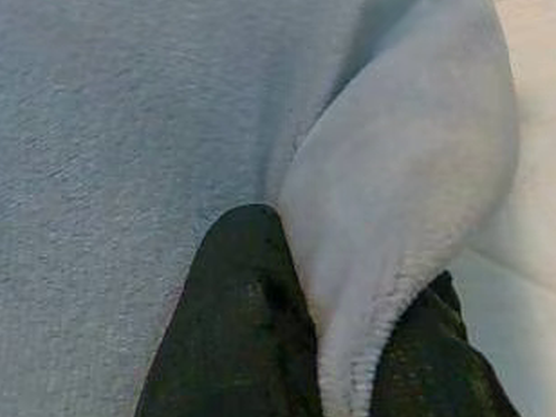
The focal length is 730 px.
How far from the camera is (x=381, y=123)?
0.096 metres

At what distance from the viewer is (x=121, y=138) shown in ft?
0.336

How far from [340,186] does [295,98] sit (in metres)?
0.025

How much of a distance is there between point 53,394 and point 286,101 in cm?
5.2

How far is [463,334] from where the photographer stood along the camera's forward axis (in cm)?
7.0

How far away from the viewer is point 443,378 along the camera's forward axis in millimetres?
64

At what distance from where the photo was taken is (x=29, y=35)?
0.345 ft

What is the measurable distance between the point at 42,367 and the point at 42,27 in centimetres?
4.9

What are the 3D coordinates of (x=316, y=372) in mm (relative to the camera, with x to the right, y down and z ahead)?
(3, 15, 68)

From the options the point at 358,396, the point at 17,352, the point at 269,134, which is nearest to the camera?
the point at 358,396

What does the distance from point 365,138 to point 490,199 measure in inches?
0.71

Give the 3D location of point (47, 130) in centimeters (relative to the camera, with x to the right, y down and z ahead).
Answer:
(-3.2, -1.1, 10.1)

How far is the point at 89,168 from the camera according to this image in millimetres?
100

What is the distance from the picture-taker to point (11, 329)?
8.9 centimetres

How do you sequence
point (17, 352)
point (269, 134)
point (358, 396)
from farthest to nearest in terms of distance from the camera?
point (269, 134)
point (17, 352)
point (358, 396)

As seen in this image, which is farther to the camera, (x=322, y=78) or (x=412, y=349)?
(x=322, y=78)

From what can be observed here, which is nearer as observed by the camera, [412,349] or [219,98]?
[412,349]

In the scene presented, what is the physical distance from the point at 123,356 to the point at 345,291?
0.031 m

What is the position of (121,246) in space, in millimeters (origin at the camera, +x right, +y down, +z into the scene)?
(-21, 5, 96)

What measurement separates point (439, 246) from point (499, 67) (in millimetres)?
48

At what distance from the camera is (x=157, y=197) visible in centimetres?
10.1

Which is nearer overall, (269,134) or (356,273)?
(356,273)

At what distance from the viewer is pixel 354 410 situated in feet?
0.216
